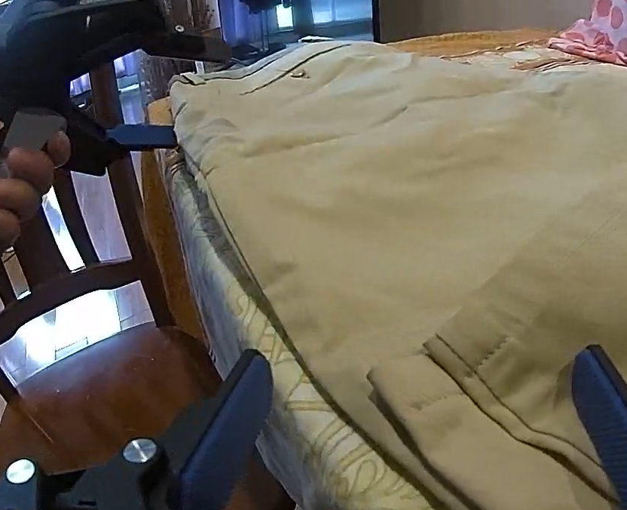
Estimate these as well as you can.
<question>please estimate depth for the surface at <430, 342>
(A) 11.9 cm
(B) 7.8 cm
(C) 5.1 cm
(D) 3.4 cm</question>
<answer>A</answer>
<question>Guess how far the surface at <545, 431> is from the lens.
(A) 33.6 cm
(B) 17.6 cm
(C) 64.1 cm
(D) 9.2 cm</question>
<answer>D</answer>
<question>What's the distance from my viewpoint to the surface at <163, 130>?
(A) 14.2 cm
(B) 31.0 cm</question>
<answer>B</answer>
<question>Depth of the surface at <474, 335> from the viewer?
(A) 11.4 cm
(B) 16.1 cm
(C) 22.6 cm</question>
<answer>A</answer>
